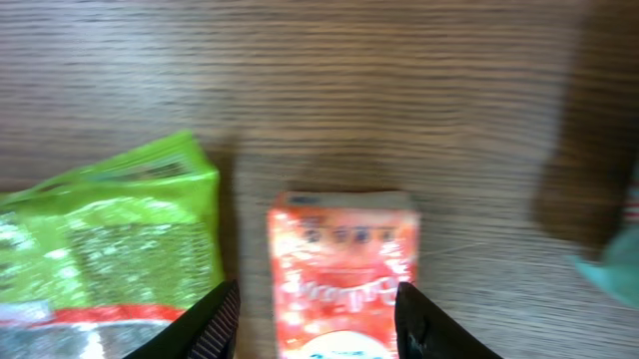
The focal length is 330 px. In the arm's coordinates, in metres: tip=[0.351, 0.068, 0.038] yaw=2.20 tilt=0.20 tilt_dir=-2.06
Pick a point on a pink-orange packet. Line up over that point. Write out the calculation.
Pink-orange packet: pixel (342, 234)
Spot straight below the gripper: (321, 263)
Gap right in the image ≈ 0.007 m
Gap up in the image ≈ 0.012 m
Image right, in the arm's axes = (cos(yaw), sin(yaw)) = (cos(2.20), sin(2.20)) = (-0.589, 0.808)
Image up, in the arm's axes = (-sin(yaw), cos(yaw)) = (-0.808, -0.589)
Move = gap right · image right + gap up · image up = 0.007 · (-0.589, 0.808) + 0.012 · (-0.808, -0.589) = (-0.014, -0.001) m
Target = tip + move = (0.351, 0.068) + (-0.014, -0.001) = (0.337, 0.067) m
Distance to move = √((-0.014)² + (-0.001)²) = 0.014 m
Lined up already (within 0.02 m)? 0.014 < 0.02, so yes
